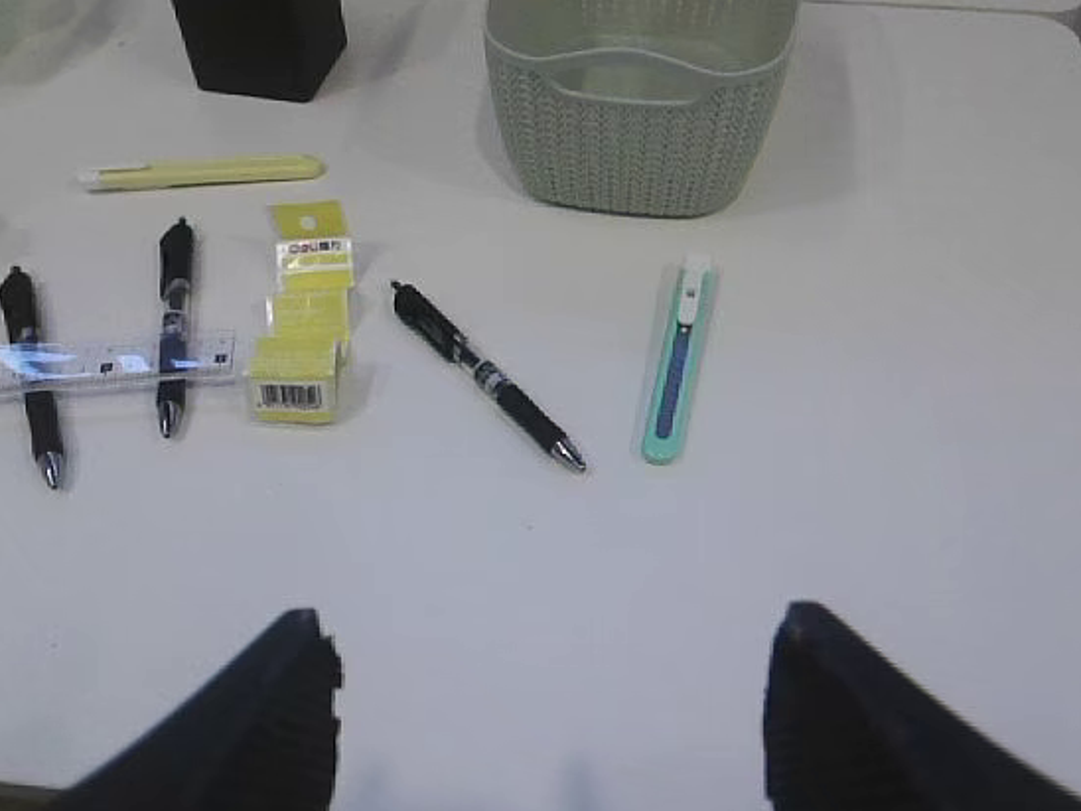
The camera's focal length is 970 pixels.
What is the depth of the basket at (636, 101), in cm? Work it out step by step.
Physical size ~ 13.5 cm
Edges: (496, 105), (774, 105)
Size in pixels = 774 - 496 = 278 px
Distance from the camera = focal length * physical size / size in pixels = 970 * 13.5 / 278 = 47.1 cm
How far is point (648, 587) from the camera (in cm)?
37.9
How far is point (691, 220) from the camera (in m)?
0.517
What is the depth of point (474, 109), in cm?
58.2
